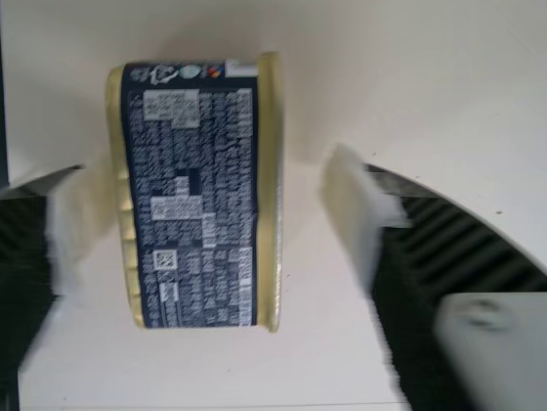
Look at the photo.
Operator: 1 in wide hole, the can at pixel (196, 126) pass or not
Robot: no
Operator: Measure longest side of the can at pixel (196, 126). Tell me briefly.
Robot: Judging from the image, the can at pixel (196, 126) is about 3.4 in long.
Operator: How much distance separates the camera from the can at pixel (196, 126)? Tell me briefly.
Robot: Relative to the camera, the can at pixel (196, 126) sits at a depth of 4.2 in.
